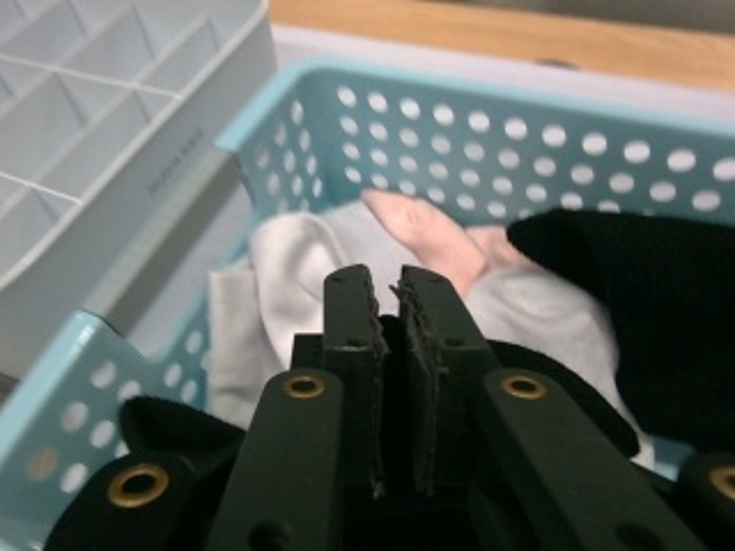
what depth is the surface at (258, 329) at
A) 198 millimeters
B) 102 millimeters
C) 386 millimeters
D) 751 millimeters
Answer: A)
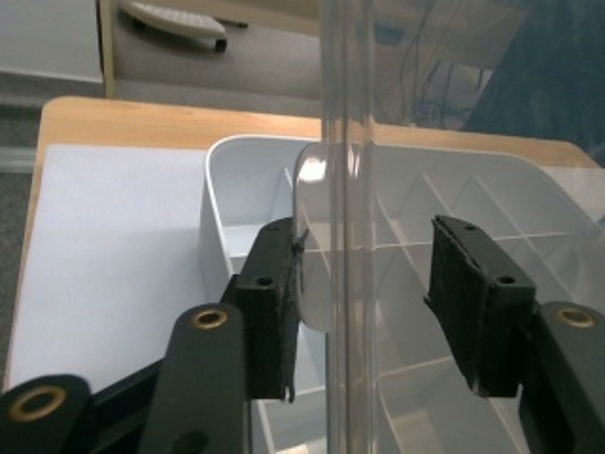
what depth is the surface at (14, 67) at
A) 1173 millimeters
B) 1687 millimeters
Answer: A)
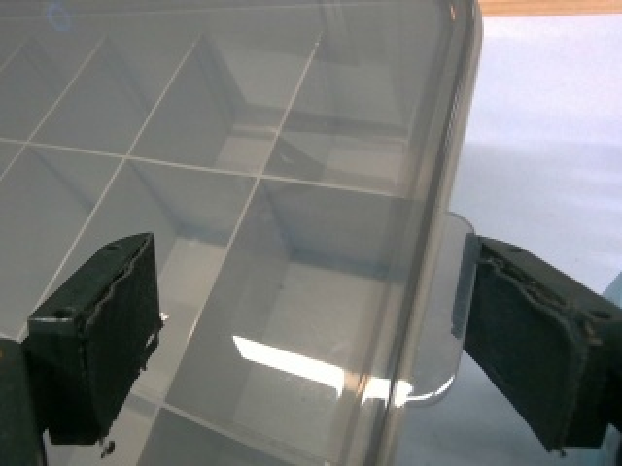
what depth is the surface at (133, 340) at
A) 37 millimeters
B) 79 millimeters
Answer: B)
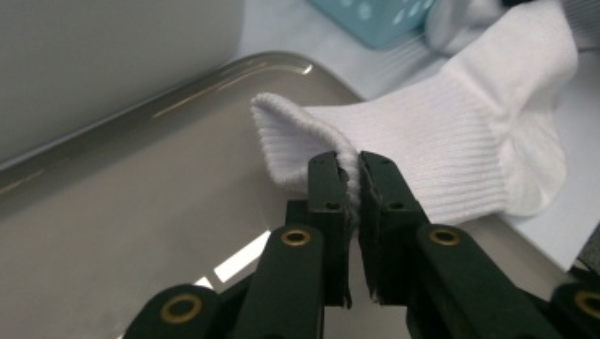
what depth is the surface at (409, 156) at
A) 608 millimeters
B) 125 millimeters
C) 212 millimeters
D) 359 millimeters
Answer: B)
